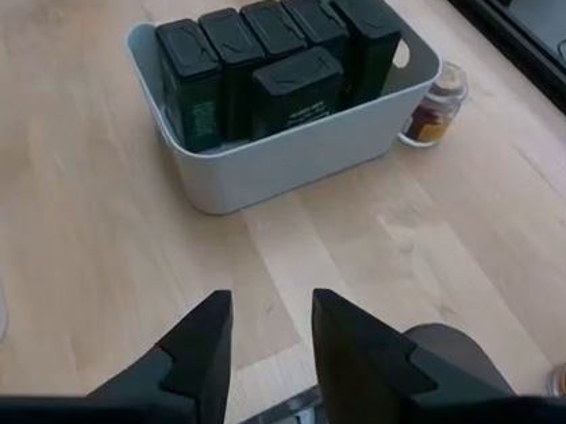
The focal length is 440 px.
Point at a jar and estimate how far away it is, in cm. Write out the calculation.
Position in the image: (426, 126)
Edges: (413, 146), (461, 70)
Size in the image = sqrt((461 - 413)^2 + (146 - 70)^2) = 90 px
Physical size ≈ 6.5 cm
Depth = focal length * physical size / size in the image = 440 * 6.5 / 90 = 31.8 cm
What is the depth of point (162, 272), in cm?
31.1
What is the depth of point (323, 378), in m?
0.093
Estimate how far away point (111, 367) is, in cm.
27.9
